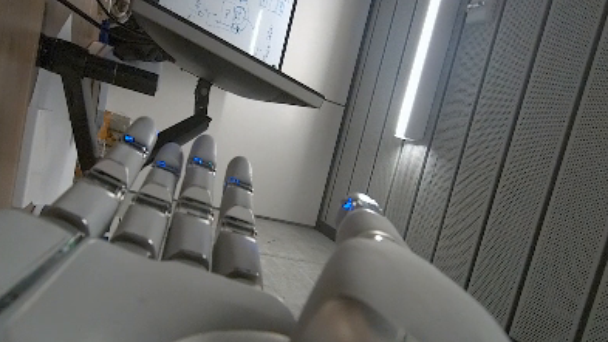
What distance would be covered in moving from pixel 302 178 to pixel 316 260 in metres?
0.838

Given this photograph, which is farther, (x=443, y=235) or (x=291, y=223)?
(x=291, y=223)

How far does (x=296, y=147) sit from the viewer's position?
2545mm

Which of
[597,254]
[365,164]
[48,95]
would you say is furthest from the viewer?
[365,164]

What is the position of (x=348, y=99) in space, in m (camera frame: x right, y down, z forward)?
(0.311, -0.489, 2.645)

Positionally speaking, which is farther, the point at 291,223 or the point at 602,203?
the point at 291,223

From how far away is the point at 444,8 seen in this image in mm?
1893

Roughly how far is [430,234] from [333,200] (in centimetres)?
88.0

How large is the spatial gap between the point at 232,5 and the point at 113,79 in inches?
64.76

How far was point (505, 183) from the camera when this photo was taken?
1537mm

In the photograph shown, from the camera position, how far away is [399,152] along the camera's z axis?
6.823 ft

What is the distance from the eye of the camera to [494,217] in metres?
1.542

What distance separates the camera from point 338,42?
2.573 meters

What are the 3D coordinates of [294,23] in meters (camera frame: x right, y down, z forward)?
(-0.083, -0.941, 2.413)

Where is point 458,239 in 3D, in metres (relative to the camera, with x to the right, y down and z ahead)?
(0.677, 0.286, 1.658)

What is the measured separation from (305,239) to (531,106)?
4.374ft

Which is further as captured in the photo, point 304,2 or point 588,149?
point 304,2

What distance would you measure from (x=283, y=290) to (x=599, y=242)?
3.420ft

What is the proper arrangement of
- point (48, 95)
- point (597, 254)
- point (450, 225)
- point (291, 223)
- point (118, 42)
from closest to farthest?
point (48, 95) → point (597, 254) → point (118, 42) → point (450, 225) → point (291, 223)

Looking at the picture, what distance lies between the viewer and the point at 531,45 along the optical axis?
157.1cm

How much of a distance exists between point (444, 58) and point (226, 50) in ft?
5.356

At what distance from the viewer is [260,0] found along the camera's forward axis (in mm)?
2026

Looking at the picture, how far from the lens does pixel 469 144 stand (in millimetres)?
1711
